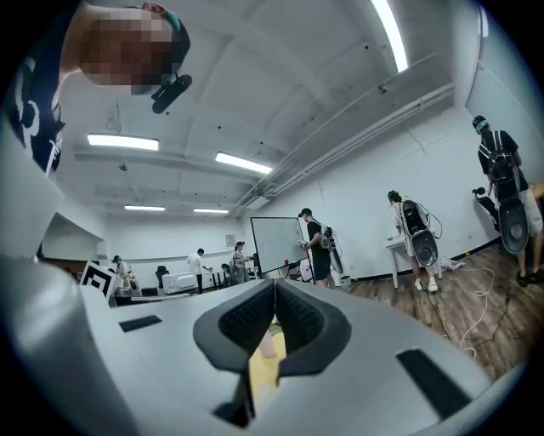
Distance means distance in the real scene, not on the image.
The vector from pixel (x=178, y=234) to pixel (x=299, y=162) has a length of 18 ft.
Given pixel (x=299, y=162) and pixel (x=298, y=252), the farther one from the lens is pixel (x=299, y=162).
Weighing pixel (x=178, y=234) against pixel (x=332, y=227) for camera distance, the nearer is pixel (x=332, y=227).
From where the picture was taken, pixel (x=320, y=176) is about 11 ft away.
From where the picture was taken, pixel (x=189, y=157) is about 9 ft away.
